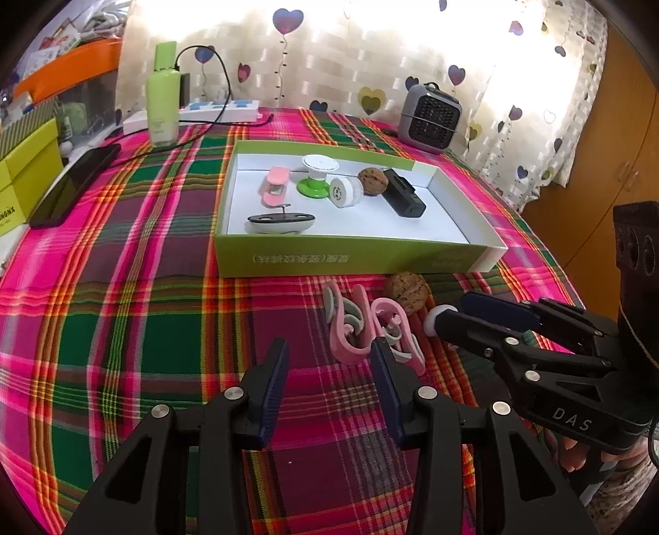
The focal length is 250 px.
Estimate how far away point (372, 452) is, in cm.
10.5
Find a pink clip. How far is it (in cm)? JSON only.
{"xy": [278, 175], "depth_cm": 19.6}
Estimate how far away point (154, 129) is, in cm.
23.1
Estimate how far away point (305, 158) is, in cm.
20.9
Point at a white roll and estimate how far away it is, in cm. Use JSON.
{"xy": [346, 190], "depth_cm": 20.4}
